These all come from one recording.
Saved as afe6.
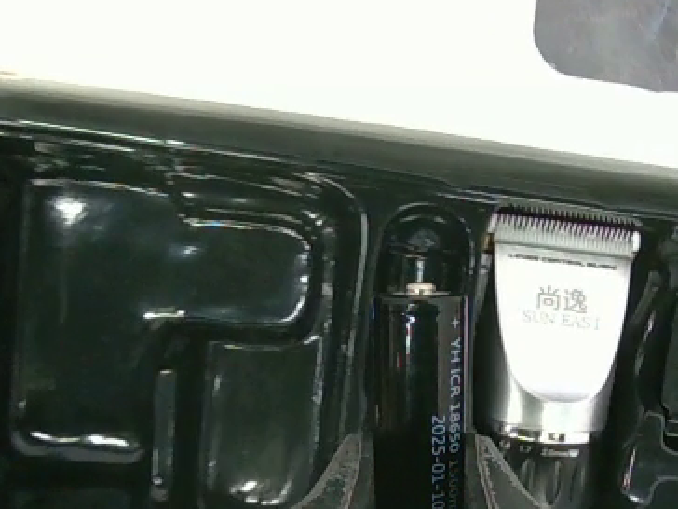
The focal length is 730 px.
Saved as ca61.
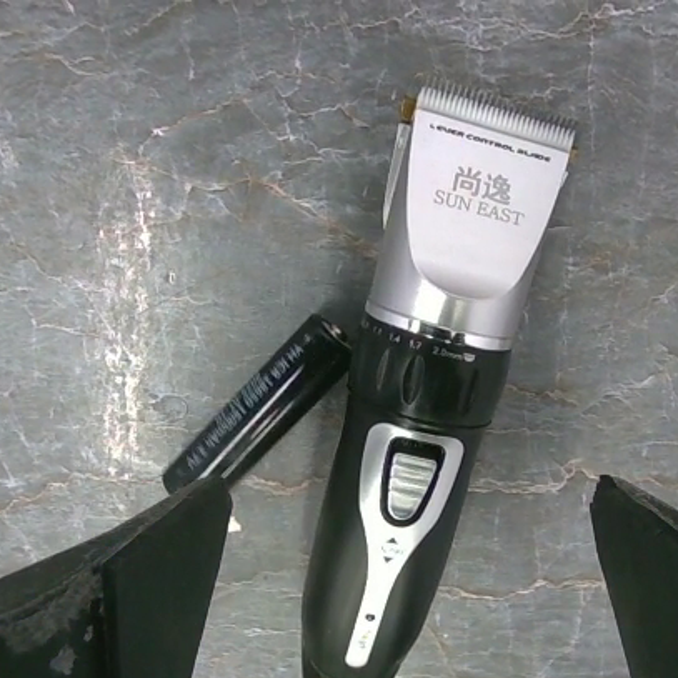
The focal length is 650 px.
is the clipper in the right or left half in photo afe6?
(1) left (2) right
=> 2
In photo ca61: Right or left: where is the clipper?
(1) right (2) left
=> 1
